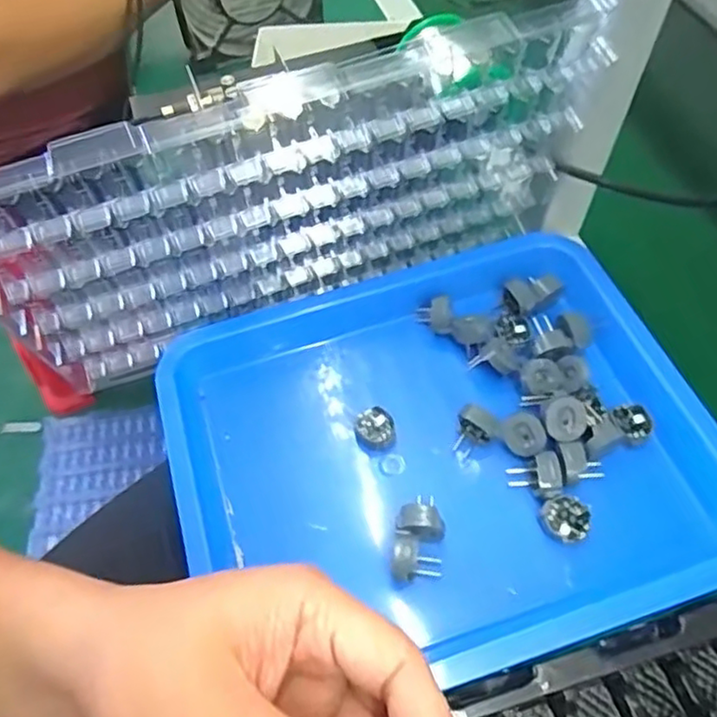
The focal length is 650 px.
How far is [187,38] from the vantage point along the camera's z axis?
26.41 inches

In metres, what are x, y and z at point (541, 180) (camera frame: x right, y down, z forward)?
(0.134, -0.131, 0.476)

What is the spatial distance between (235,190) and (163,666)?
9.13 inches

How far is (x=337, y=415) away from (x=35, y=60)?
1.475 ft

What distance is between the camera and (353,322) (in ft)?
1.62

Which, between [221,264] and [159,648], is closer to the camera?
[159,648]

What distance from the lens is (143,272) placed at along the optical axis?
395 mm

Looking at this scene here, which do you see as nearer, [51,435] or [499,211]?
[499,211]

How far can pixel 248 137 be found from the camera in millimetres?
315

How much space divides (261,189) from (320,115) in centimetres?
6.1

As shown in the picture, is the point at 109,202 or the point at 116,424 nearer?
the point at 109,202

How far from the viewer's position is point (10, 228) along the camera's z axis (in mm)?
311

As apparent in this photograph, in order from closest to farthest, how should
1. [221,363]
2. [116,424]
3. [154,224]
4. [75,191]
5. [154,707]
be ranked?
[154,707] < [75,191] < [154,224] < [221,363] < [116,424]

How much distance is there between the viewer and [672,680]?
1.203 ft

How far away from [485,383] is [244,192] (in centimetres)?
23.5

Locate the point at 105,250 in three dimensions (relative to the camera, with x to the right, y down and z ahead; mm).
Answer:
(-141, -60, 354)

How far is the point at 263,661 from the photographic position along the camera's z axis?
21.7 centimetres

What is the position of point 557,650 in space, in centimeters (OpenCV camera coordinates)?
(10.3, 15.2, 35.7)

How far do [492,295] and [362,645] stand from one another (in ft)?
1.09

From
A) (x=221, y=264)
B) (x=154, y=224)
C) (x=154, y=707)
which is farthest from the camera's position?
(x=221, y=264)

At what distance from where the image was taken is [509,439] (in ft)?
1.43

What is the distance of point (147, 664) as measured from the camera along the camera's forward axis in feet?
0.72

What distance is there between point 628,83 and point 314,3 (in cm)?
41.7
